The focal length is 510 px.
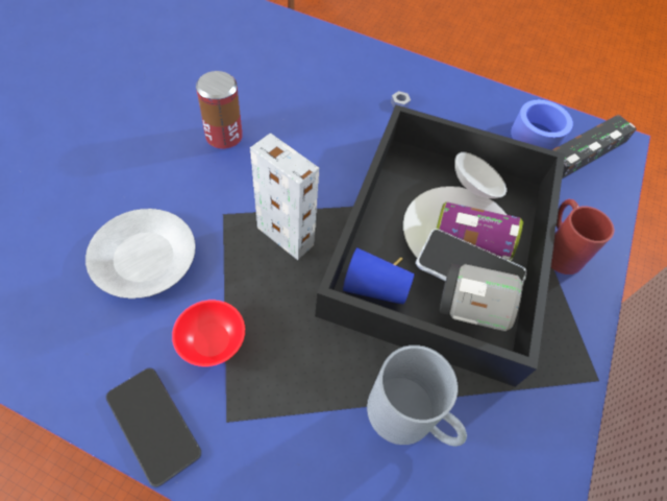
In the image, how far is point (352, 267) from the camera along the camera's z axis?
28.62 inches

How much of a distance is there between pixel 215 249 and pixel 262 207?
0.353ft

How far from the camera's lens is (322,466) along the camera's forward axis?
0.65 meters

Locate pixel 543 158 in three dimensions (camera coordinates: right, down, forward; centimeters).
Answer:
(35.8, -15.7, 87.3)

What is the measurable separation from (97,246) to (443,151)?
60.6 cm

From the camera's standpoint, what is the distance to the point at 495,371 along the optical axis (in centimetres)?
70.0

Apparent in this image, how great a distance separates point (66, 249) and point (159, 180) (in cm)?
18.6

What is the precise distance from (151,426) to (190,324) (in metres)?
0.14

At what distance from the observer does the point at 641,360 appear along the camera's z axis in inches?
46.82

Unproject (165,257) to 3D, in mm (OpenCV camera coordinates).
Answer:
(-258, 10, 787)

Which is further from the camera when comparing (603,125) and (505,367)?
(603,125)

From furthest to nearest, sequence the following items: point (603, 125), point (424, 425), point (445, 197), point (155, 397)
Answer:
1. point (603, 125)
2. point (445, 197)
3. point (155, 397)
4. point (424, 425)

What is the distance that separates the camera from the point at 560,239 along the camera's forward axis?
0.79m

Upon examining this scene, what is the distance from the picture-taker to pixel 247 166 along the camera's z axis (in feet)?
2.96

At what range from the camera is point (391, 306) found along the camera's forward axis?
30.29 inches

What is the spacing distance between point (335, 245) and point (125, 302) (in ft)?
1.07

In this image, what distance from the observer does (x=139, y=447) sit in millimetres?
635

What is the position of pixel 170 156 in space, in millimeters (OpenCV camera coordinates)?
(-287, -166, 901)

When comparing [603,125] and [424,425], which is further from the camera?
[603,125]

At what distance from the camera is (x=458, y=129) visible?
88.6 cm

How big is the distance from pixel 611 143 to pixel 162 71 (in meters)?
0.87

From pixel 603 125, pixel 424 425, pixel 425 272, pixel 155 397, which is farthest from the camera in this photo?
pixel 603 125

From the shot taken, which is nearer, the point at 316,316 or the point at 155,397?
the point at 155,397
